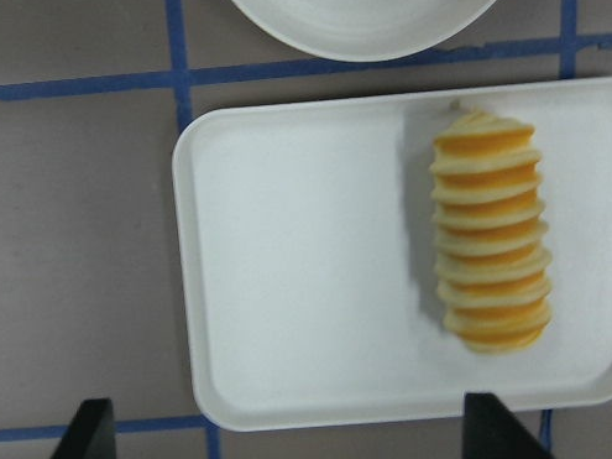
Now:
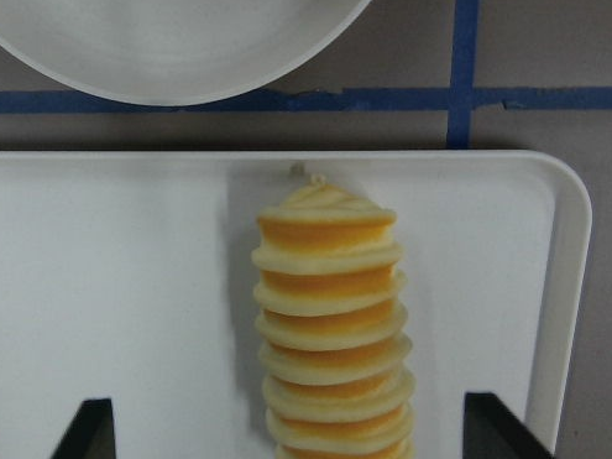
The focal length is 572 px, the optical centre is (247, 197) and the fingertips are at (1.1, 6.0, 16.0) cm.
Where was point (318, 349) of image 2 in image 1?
[489, 227]
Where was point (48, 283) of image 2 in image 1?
[270, 207]
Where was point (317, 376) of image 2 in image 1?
[488, 248]
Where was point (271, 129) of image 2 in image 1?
[434, 76]
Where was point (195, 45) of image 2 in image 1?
[383, 19]
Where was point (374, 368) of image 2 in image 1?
[529, 238]
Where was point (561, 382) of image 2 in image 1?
out of view
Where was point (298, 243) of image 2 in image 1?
[472, 151]
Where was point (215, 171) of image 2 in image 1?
[396, 110]
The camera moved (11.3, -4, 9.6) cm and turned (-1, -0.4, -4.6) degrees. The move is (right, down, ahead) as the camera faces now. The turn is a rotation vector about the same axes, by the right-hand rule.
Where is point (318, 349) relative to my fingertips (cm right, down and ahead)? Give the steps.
In image 1: (489, 227)
Lens distortion: small
Without the rotation = (489, 227) rotated by (1, 0.4, 4.6) degrees = (491, 237)
Shift in x = 491 - 318 = 173 px
Pixels from centre = 491 - 247 = 244 px
Depth = (focal length * move right - pixels from centre * move ahead) / shift = (572 * 11.3 - 244 * 9.6) / 173 = (6463.6 - 2342.4) / 173 = 4121.2 / 173 = 23.8 cm
Right of the camera = (x - centre x) * depth / focal length = (318 - 247) * 23.8 / 572 = 3.0 cm
Down from the camera = (y - centre y) * depth / focal length = (349 - 197) * 23.8 / 572 = 6.3 cm
From the fingertips = (right, down, depth) - fingertips = (3.0, 6.3, 23.8) - (1.1, 6.0, 16.0) = (1.9, 0.3, 7.8) cm
If I closed now, would that point be between the fingertips? no
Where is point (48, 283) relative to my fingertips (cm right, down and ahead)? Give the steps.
In image 1: (270, 207)
Lens distortion: small
Without the rotation = (270, 207) rotated by (1, 0.4, 4.6) degrees = (274, 199)
Shift in x = 274 - 48 = 226 px
Pixels from centre = 274 - 247 = 27 px
Depth = (focal length * move right - pixels from centre * move ahead) / shift = (572 * 11.3 - 27 * 9.6) / 226 = (6463.6 - 259.2) / 226 = 6204.4 / 226 = 27.5 cm
Right of the camera = (x - centre x) * depth / focal length = (48 - 247) * 27.5 / 572 = -9.6 cm
Down from the camera = (y - centre y) * depth / focal length = (283 - 197) * 27.5 / 572 = 4.1 cm
From the fingertips = (right, down, depth) - fingertips = (-9.6, 4.1, 27.5) - (1.1, 6.0, 16.0) = (-10.7, -1.9, 11.5) cm
If I closed now, would that point be between the fingertips? no
